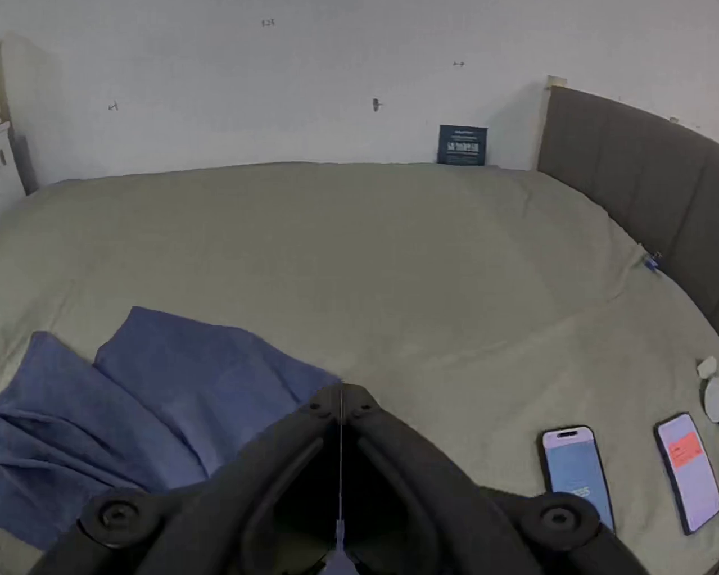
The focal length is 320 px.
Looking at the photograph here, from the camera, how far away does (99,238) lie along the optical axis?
22.36 inches

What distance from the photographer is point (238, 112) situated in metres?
0.904

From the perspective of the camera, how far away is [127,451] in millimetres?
250

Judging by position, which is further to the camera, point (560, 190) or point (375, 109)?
point (375, 109)

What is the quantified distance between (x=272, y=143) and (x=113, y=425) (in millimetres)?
965

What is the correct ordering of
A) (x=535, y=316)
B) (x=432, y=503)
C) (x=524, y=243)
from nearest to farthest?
1. (x=432, y=503)
2. (x=535, y=316)
3. (x=524, y=243)

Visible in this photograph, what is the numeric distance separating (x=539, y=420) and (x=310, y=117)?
3.318 ft

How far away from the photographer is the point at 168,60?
0.755m

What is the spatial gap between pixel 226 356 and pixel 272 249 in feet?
0.800

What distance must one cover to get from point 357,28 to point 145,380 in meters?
1.035

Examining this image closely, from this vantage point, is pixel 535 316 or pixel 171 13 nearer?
pixel 535 316

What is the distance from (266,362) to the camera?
1.202 ft

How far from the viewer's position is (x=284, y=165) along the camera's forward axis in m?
0.955

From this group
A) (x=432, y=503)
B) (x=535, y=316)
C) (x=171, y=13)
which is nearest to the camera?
(x=432, y=503)

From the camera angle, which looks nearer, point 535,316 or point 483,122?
point 535,316

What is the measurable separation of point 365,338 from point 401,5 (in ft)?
3.189

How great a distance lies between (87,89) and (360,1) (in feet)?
3.514

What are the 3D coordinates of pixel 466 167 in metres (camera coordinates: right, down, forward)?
(0.370, -0.401, 0.999)

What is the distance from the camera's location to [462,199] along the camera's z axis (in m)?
0.744

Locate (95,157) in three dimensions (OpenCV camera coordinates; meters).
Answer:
(-1.084, -0.499, 0.933)

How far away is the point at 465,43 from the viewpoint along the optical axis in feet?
2.580

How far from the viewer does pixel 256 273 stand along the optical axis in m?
0.500

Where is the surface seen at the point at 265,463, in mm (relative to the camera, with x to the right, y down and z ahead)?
(-22, 43, 69)
